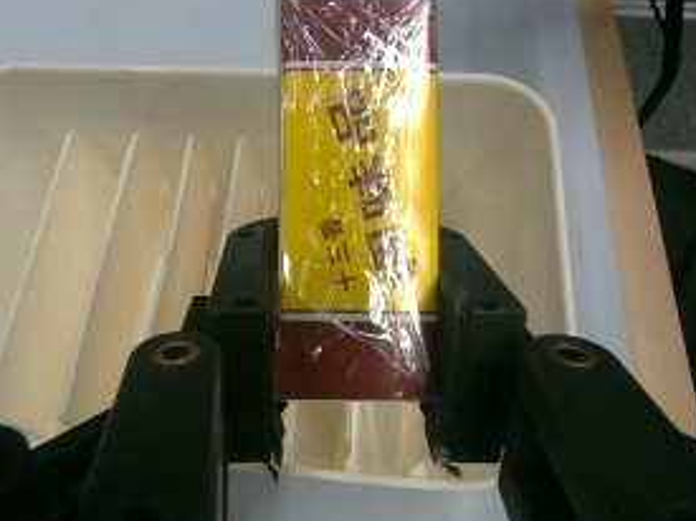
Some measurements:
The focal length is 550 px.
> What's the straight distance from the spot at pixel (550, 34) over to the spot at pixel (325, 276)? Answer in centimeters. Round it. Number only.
32
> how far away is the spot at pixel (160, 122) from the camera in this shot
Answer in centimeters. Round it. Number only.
23
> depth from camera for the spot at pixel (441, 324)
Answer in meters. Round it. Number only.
0.09
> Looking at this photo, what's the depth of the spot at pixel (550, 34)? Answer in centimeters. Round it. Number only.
35
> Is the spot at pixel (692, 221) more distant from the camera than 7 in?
Yes
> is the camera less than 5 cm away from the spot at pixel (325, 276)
No
